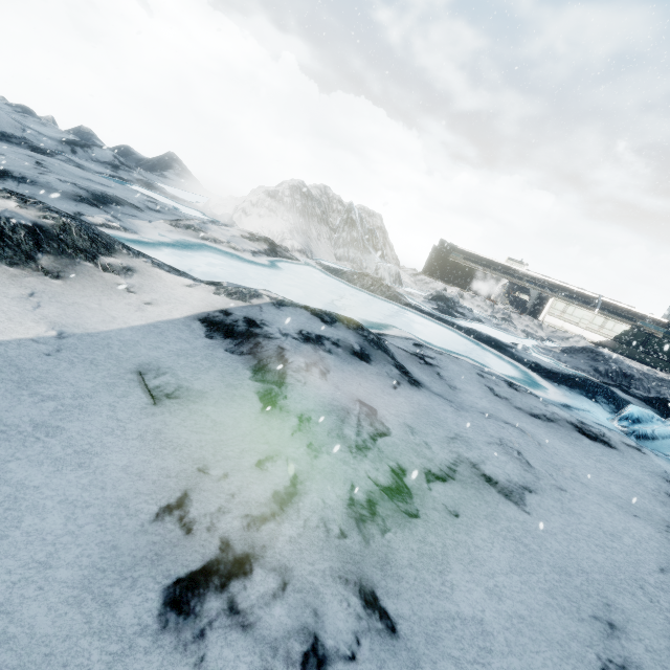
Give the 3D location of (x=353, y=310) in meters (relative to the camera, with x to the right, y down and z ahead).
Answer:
(0.82, -1.10, 15.03)

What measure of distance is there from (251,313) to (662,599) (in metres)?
7.34

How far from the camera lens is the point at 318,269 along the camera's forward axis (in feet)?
69.7

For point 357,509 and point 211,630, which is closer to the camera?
point 211,630

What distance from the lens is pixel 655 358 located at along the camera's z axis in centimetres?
3177

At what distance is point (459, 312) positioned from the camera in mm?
25047

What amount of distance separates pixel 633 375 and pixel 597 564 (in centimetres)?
2096

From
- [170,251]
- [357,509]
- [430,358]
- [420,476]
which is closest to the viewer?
[357,509]

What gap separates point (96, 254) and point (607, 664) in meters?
9.13

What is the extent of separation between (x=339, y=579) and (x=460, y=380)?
757 cm

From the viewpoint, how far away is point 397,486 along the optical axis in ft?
13.4

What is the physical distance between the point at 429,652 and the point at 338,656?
31.7 inches

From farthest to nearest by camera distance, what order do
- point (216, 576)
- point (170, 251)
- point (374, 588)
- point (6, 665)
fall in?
point (170, 251), point (374, 588), point (216, 576), point (6, 665)

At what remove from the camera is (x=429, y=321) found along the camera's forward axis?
18.4 metres

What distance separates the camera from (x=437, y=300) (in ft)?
84.1

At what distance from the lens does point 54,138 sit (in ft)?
106

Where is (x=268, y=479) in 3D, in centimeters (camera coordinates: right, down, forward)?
(-69, 150, 346)

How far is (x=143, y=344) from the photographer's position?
198 inches

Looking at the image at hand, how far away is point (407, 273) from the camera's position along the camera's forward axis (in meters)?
37.7

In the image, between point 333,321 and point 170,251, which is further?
point 170,251

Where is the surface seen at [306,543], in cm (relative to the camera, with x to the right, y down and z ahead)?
(-25, 182, 292)

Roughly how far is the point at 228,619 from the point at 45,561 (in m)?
1.31

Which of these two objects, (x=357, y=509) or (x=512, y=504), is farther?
(x=512, y=504)
